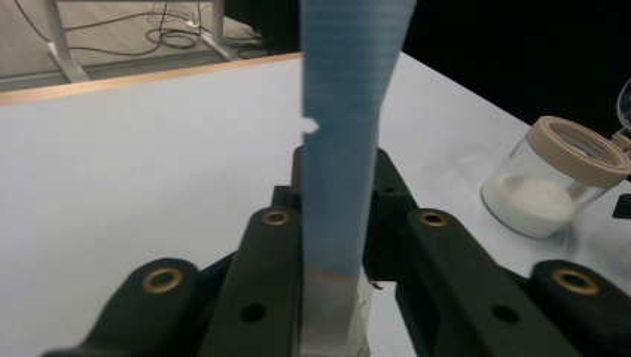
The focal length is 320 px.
closer to camera: the point at (258, 94) or the point at (52, 268)?
point at (52, 268)
Where along the depth axis is the point at (548, 140), counting from the camera? I need it in cm. Number only.
27.1
Does the camera see the point at (98, 153) at a greater distance than the point at (91, 15)? Reply YES or NO.
NO
the depth at the point at (70, 177)? I need it in cm. Number only.
23.1
